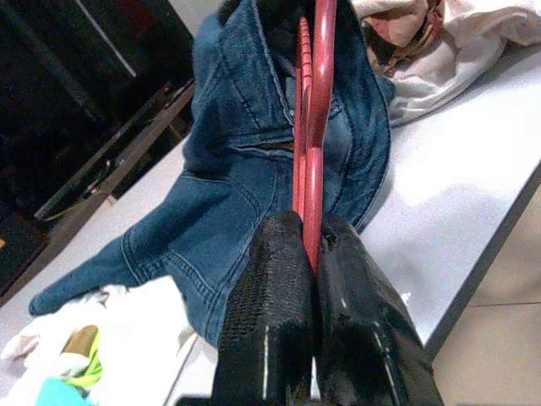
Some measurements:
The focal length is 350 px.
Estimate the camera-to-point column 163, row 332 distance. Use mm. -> approximately 297 millimeters
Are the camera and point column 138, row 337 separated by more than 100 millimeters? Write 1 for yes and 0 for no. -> 1
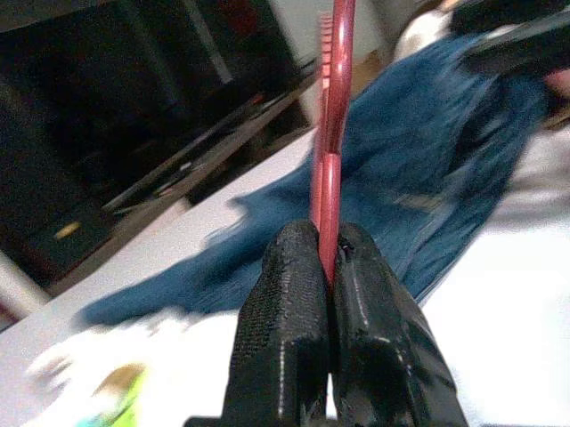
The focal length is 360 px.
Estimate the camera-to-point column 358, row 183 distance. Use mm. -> approximately 371 millimeters
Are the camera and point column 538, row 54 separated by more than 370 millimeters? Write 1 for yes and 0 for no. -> 0
